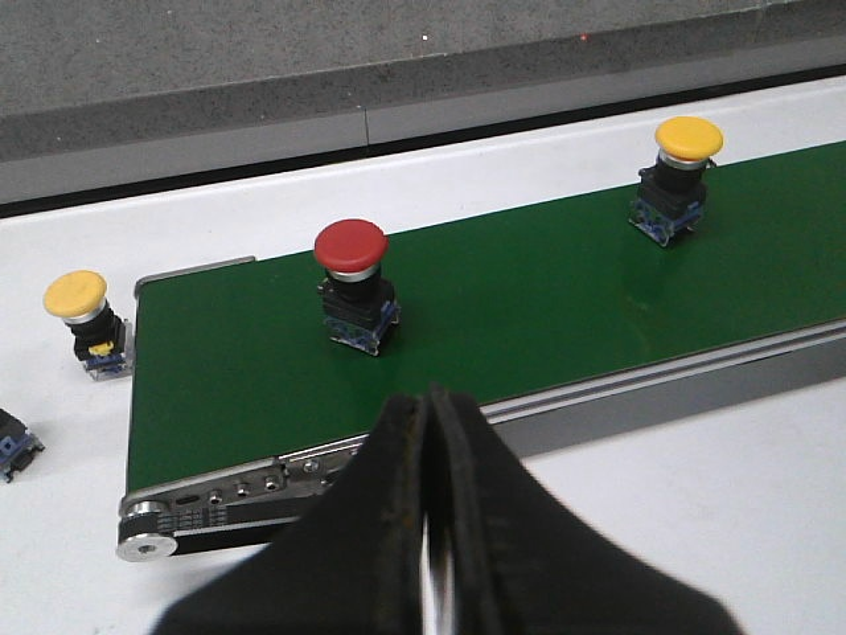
Prompt: Placing a thin print of this photo face up on a lightbox and looking down, which side would the yellow button seen at column 685, row 138 appear on: left or right?
Response: Right.

Prompt: If the red button seen at column 350, row 245 and the yellow button seen at column 685, row 138 were both pushed rightward across the camera's view, which of the red button seen at column 350, row 245 or the yellow button seen at column 685, row 138 would be in the lead?
Response: The yellow button.

